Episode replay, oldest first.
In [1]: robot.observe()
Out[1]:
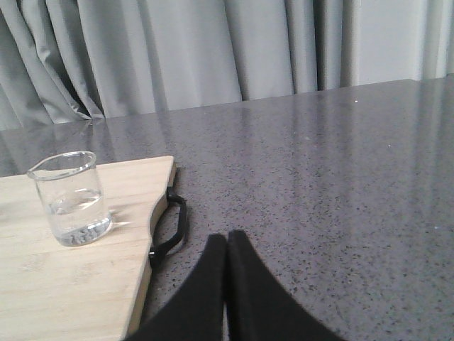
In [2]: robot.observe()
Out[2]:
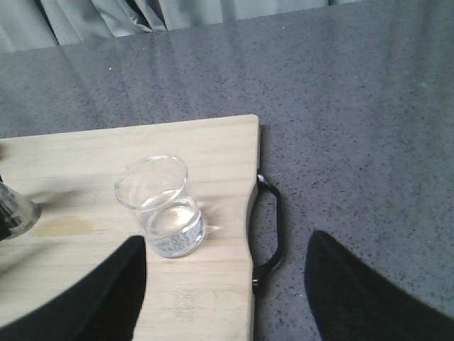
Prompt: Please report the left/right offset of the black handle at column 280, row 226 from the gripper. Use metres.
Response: That's 0.040 m to the right.

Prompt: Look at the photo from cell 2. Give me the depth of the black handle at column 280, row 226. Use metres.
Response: Its depth is about 0.264 m.

